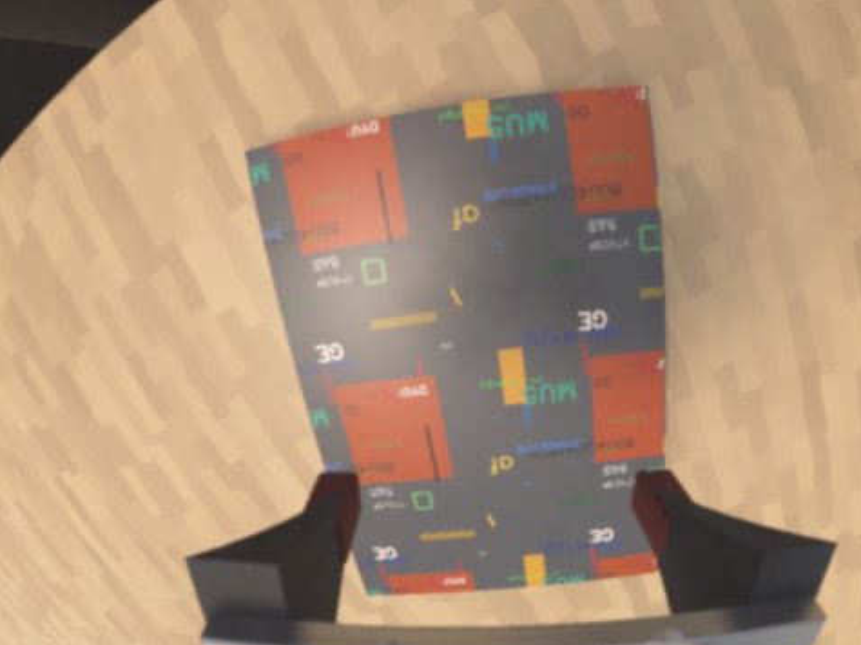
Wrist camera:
end effector move to the book at pixel column 479, row 332 (L/R, U/D, F/B): 2 millimeters to the left / 21 millimeters up / 57 millimeters forward
end effector move to point column 49, row 549 (L/R, U/D, F/B): 237 millimeters to the left / 103 millimeters down / 95 millimeters forward
